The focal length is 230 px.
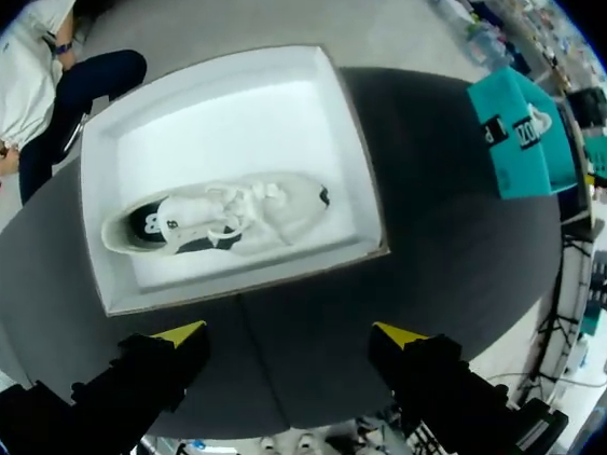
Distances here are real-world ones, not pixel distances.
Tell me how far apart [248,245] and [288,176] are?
0.100 meters

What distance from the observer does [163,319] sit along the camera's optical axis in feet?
1.013

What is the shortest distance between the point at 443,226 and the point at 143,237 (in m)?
0.500

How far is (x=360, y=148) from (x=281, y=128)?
138mm

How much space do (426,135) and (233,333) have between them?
0.493 metres

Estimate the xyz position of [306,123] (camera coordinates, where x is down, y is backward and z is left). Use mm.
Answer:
(-163, -332, -7)

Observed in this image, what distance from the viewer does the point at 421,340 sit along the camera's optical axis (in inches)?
3.03

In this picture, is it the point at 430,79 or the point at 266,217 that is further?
the point at 430,79

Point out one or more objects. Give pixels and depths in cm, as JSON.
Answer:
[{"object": "laced shoe", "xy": [220, 217], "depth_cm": 23.6}, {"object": "smooth white shoebox", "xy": [226, 118], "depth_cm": 31.4}]

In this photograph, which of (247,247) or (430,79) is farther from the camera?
(430,79)

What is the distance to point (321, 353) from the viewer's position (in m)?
0.345

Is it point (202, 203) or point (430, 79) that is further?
point (430, 79)

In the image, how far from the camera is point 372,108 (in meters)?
0.349

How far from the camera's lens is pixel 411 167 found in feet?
1.178

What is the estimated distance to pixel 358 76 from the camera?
0.346m

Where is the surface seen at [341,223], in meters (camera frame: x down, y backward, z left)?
(-0.006, -0.340, -0.057)

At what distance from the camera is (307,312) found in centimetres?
34.0

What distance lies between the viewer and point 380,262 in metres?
0.354
